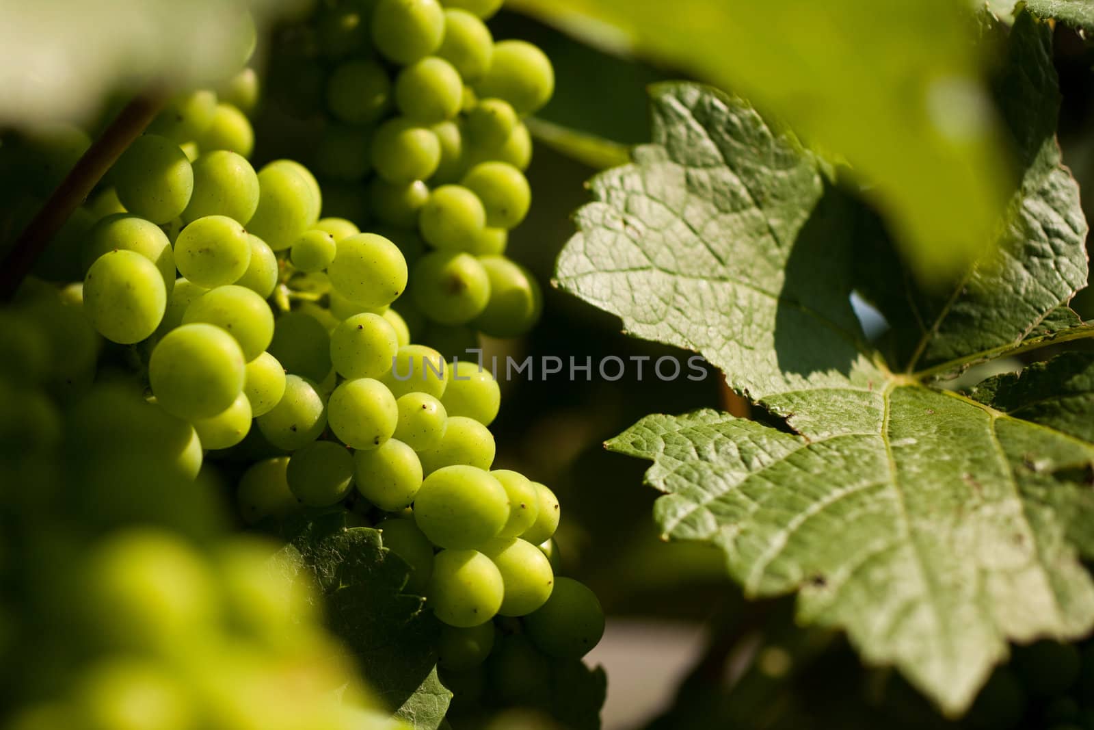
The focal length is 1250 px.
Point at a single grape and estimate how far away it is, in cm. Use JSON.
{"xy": [196, 371], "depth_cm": 17.4}
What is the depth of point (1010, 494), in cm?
21.5
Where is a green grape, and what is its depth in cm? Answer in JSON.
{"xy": [145, 590], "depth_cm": 12.2}
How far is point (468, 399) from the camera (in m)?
0.232
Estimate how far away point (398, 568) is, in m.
0.210
